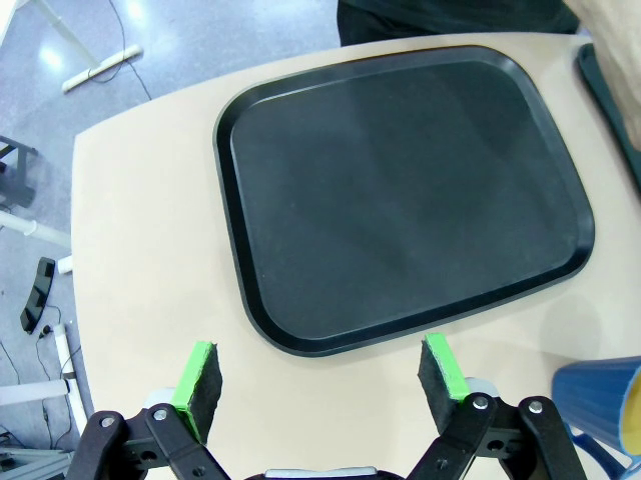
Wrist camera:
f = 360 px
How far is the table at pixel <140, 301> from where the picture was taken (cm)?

31.3

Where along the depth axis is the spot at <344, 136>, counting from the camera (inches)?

13.0

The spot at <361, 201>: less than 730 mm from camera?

yep

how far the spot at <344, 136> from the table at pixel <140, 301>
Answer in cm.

24.8

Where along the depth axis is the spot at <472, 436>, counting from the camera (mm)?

81

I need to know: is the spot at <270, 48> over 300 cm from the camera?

nope

